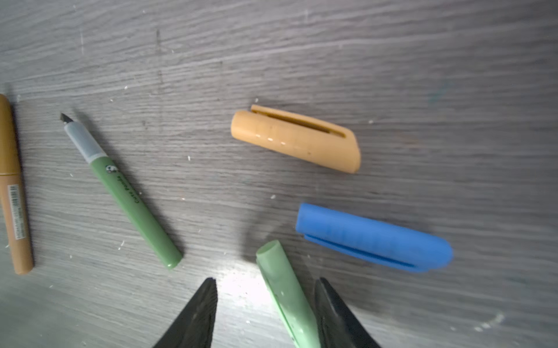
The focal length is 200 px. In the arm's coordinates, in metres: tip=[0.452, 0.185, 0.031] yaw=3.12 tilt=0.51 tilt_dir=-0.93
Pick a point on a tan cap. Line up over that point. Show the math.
Tan cap: at (296, 138)
Where the gripper would land: (265, 285)
Error right in the picture ≈ 0.015 m
Error up in the picture ≈ 0.066 m
Picture right, in the arm's axes = (cos(yaw), sin(yaw)) = (cos(3.12), sin(3.12)) = (-1.000, 0.022)
Picture up, in the arm's axes = (-sin(yaw), cos(yaw)) = (-0.022, -1.000)
Move = error right × picture right + error up × picture up = 0.015 × (-1.000, 0.022) + 0.066 × (-0.022, -1.000) = (-0.016, -0.066) m
Goal = tip + move = (0.452, 0.185) + (-0.016, -0.066) = (0.436, 0.119) m
Length of the move = √((-0.016)² + (-0.066)²) = 0.068 m
Lined up before the move (within 0.02 m)? 0.068 ≥ 0.02, so no
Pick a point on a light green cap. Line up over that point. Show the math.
Light green cap: at (283, 292)
Where the gripper would land: (265, 285)
Error right in the picture ≈ 0.009 m
Error up in the picture ≈ -0.002 m
Picture right, in the arm's axes = (cos(yaw), sin(yaw)) = (cos(3.12), sin(3.12)) = (-1.000, 0.022)
Picture up, in the arm's axes = (-sin(yaw), cos(yaw)) = (-0.022, -1.000)
Move = error right × picture right + error up × picture up = 0.009 × (-1.000, 0.022) + (-0.002) × (-0.022, -1.000) = (-0.009, 0.002) m
Goal = tip + move = (0.452, 0.185) + (-0.009, 0.002) = (0.443, 0.187) m
Length of the move = √((-0.009)² + 0.002²) = 0.009 m
Lined up before the move (within 0.02 m)? 0.009 < 0.02, so yes
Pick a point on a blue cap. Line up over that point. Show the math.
Blue cap: at (371, 238)
Where the gripper would land: (265, 285)
Error right in the picture ≈ 0.046 m
Error up in the picture ≈ 0.028 m
Picture right, in the arm's axes = (cos(yaw), sin(yaw)) = (cos(3.12), sin(3.12)) = (-1.000, 0.022)
Picture up, in the arm's axes = (-sin(yaw), cos(yaw)) = (-0.022, -1.000)
Move = error right × picture right + error up × picture up = 0.046 × (-1.000, 0.022) + 0.028 × (-0.022, -1.000) = (-0.047, -0.027) m
Goal = tip + move = (0.452, 0.185) + (-0.047, -0.027) = (0.405, 0.158) m
Length of the move = √((-0.047)² + (-0.027)²) = 0.054 m
Lined up before the move (within 0.02 m)? 0.054 ≥ 0.02, so no
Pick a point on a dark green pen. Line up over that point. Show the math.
Dark green pen: at (133, 204)
Where the gripper would land: (265, 285)
Error right in the picture ≈ -0.085 m
Error up in the picture ≈ 0.032 m
Picture right, in the arm's axes = (cos(yaw), sin(yaw)) = (cos(3.12), sin(3.12)) = (-1.000, 0.022)
Picture up, in the arm's axes = (-sin(yaw), cos(yaw)) = (-0.022, -1.000)
Move = error right × picture right + error up × picture up = -0.085 × (-1.000, 0.022) + 0.032 × (-0.022, -1.000) = (0.084, -0.034) m
Goal = tip + move = (0.452, 0.185) + (0.084, -0.034) = (0.536, 0.151) m
Length of the move = √(0.084² + (-0.034)²) = 0.091 m
Lined up before the move (within 0.02 m)? 0.091 ≥ 0.02, so no
